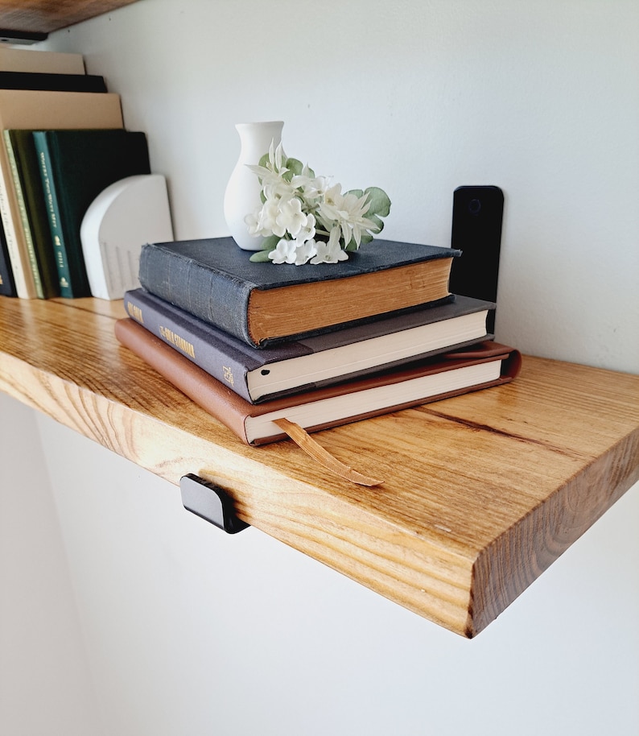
Prompt: Edge to edge, how wide is the white bookend at x=123, y=232? Round it.
Response: 8 centimetres

Prompt: How far are the white ceramic vase at x=248, y=179 and the tan book at x=327, y=398 from each other? Round it.
Response: 19 centimetres

Prompt: Is the dark purple book at x=311, y=350 or the white ceramic vase the larger object?
Response: The dark purple book

Prompt: Work out how far the black hardcover book at x=291, y=286 is from the dark purple book at x=311, y=350. Round it.
Response: 4 centimetres

Prompt: Could you tell me how long the black hardcover book at x=291, y=286 is in the real world? Round it.
Response: 18 centimetres

